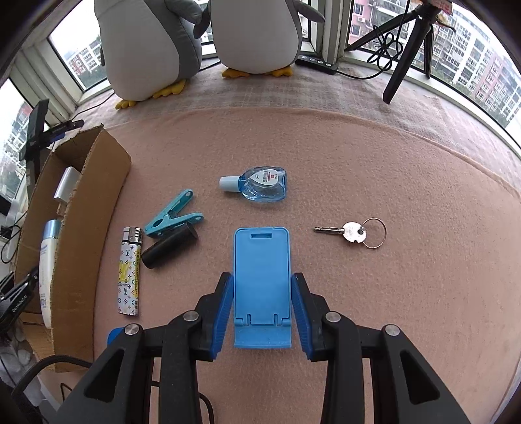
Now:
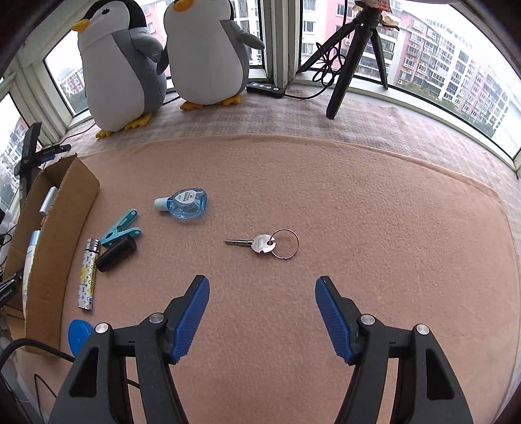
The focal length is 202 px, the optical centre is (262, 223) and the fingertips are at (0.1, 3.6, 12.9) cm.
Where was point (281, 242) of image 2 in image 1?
[368, 231]
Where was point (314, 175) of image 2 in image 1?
[387, 162]
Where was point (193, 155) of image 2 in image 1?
[255, 128]
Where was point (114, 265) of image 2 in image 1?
[168, 259]
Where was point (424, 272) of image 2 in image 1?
[470, 264]
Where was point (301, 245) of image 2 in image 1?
[386, 235]
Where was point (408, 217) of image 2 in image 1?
[460, 211]
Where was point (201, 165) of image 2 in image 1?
[267, 139]
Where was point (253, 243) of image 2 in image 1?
[344, 232]
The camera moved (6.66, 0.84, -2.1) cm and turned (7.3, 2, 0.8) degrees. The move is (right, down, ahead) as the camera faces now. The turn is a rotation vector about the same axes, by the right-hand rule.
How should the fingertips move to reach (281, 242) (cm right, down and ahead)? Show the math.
In image 1: (368, 231)
Lens distortion: too large to triangulate
Depth ≈ 17.4 cm
Right of the camera = (x - centre x) × depth / focal length = (281 - 262) × 17.4 / 202 = 1.6 cm
Down from the camera = (y - centre y) × depth / focal length = (242 - 223) × 17.4 / 202 = 1.6 cm
Offset = (right, down, depth) - fingertips = (1.6, 1.6, 17.4) - (0.1, 3.6, 12.9) = (1.5, -2.0, 4.5) cm
Between the fingers? no
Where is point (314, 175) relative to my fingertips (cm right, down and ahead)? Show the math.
In image 1: (387, 162)
Lens distortion: too large to triangulate
Depth ≈ 20.5 cm
Right of the camera ≈ 5.5 cm
Down from the camera ≈ -5.1 cm
Offset = (right, down, depth) - fingertips = (5.5, -5.1, 20.5) - (0.1, 3.6, 12.9) = (5.4, -8.7, 7.6) cm
Between the fingers? no
